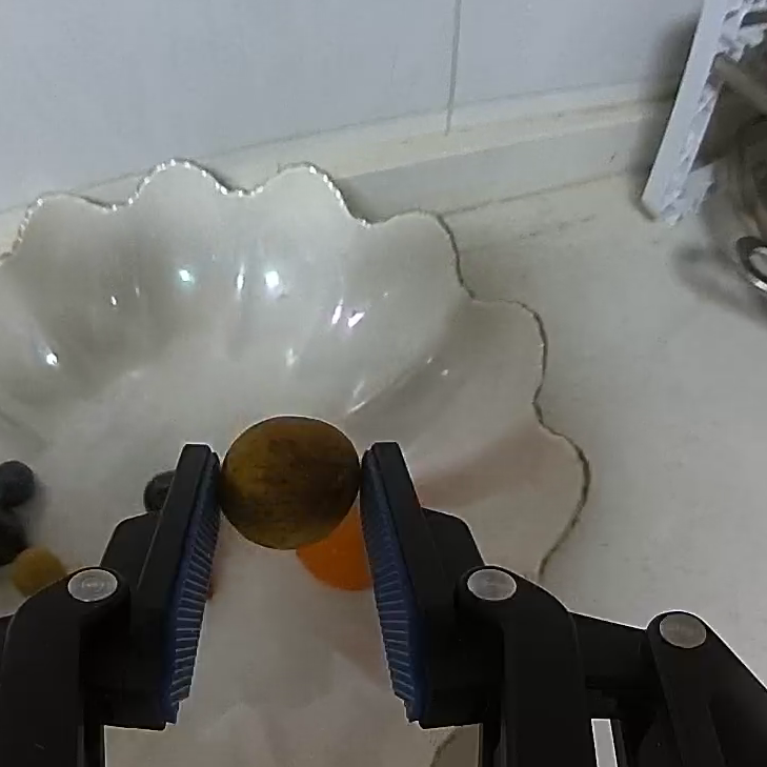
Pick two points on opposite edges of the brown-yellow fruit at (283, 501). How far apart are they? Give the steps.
Real size ≈ 2.6 cm
Edges: (275, 548), (300, 418)
Size in pixels = √((300 - 275)² + (548 - 418)²) = 132 px
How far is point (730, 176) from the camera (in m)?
0.31
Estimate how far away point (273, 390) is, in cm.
29.0
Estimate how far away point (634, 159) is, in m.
0.37
